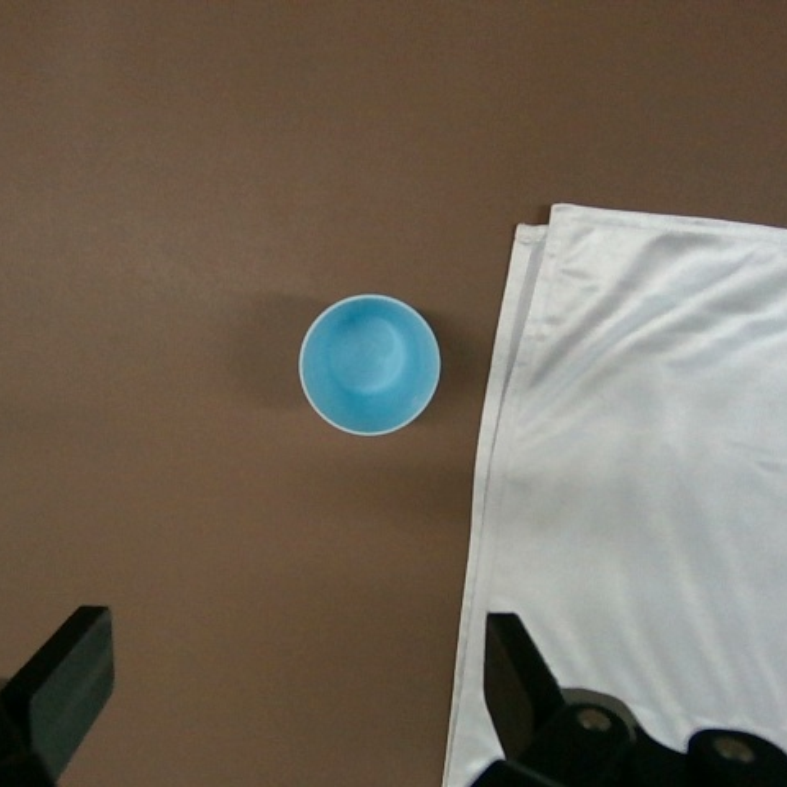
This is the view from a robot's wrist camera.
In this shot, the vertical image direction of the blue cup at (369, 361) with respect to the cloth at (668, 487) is up.
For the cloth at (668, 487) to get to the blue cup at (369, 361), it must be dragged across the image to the left.
